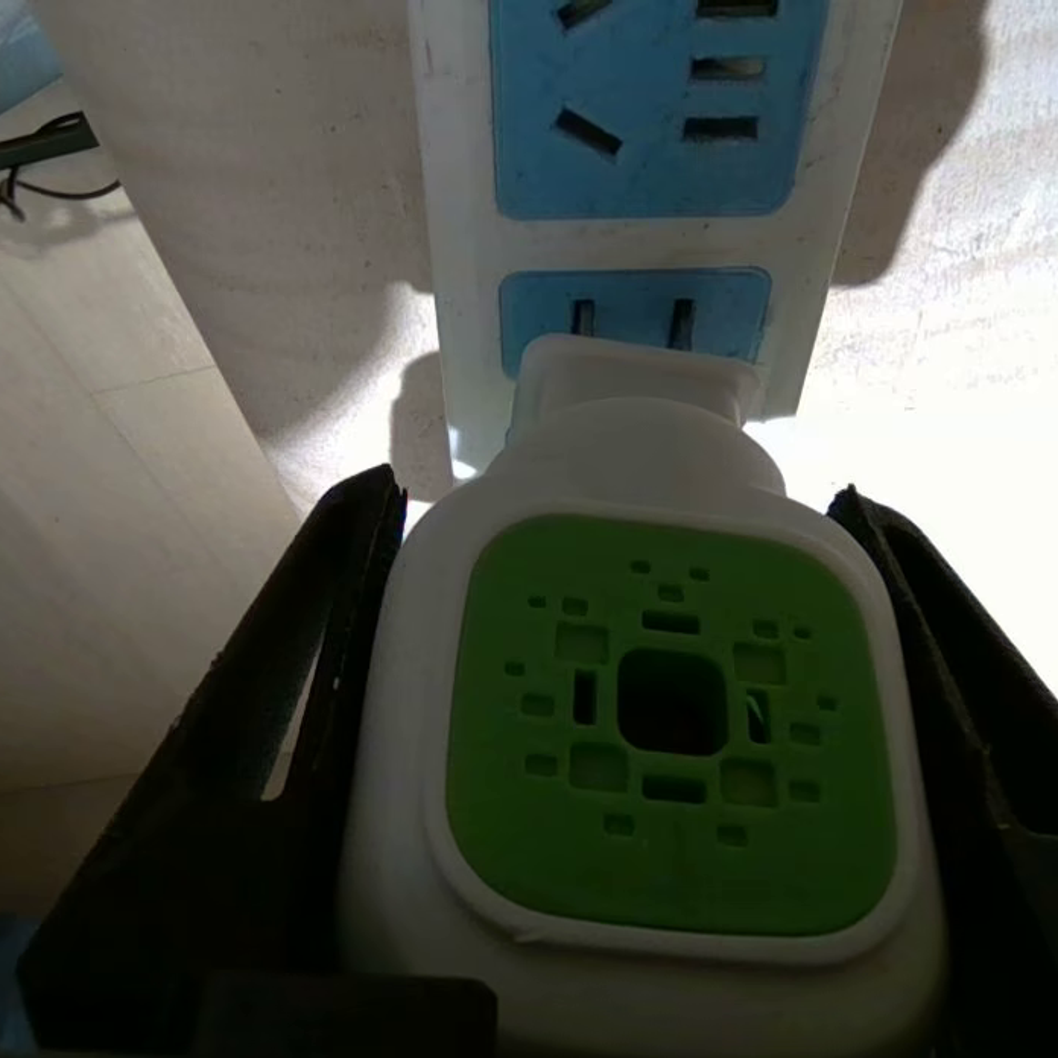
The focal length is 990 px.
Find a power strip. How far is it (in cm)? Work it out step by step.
Location: (642, 199)
Endpoints: (427, 235), (842, 235)
Size in the image = 842 - 427 = 415 px
True size ≈ 5.3 cm
Distance from the camera = focal length × true size / size in the image = 990 × 5.3 / 415 = 12.6 cm
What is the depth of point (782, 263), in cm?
12.8
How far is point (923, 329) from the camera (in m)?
0.176
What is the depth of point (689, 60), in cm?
10.8
